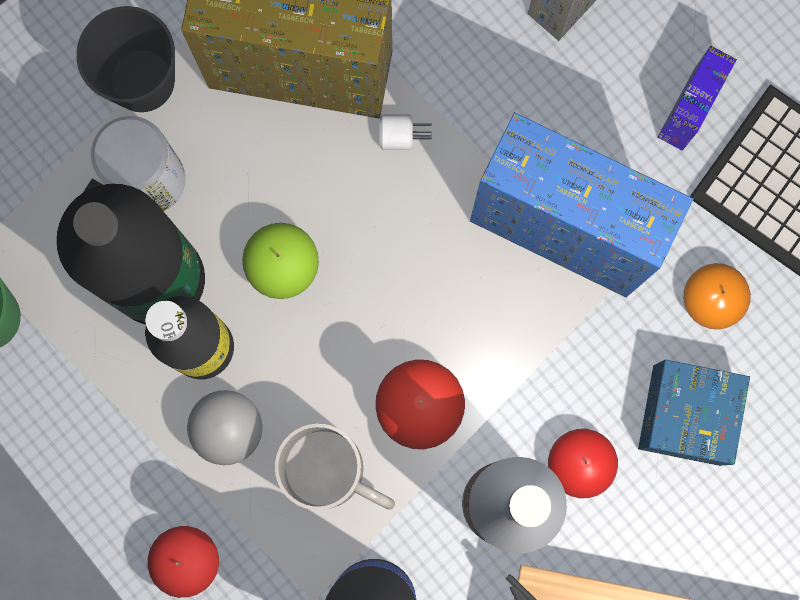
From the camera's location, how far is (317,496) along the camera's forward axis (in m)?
1.461

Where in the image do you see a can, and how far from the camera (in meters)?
[138,159], 1.378 meters

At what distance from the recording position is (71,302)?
4.877 ft

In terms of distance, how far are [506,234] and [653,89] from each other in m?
0.201

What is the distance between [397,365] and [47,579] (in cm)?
78.3

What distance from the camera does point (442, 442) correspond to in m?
1.428

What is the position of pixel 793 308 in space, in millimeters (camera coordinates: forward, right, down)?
(1486, 362, 8)

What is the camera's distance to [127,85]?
150.7 cm

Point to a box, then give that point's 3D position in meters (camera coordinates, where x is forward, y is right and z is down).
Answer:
(694, 413), at (1.406, 0.256, 0.099)

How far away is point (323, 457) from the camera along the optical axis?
1.466 m

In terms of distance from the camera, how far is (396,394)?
1.408m

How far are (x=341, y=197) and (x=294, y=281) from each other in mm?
108

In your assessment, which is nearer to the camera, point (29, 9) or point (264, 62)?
point (264, 62)

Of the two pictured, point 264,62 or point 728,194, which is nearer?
point 264,62

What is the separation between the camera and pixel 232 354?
147.6 centimetres

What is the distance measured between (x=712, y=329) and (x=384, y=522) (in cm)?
34.8

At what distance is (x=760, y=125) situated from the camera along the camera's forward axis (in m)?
1.489

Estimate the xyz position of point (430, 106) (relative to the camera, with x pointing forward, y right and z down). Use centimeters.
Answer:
(150.8, 2.8, -18.0)
